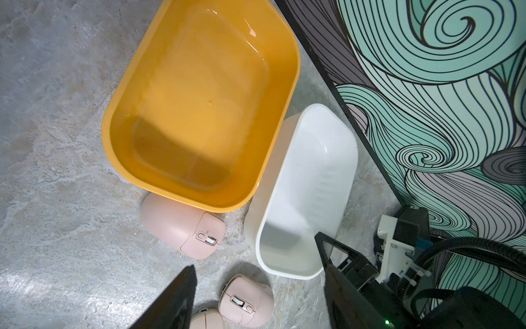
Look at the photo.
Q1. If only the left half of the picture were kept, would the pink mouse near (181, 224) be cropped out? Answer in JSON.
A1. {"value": "no"}

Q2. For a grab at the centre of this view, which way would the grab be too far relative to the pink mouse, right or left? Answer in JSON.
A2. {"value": "right"}

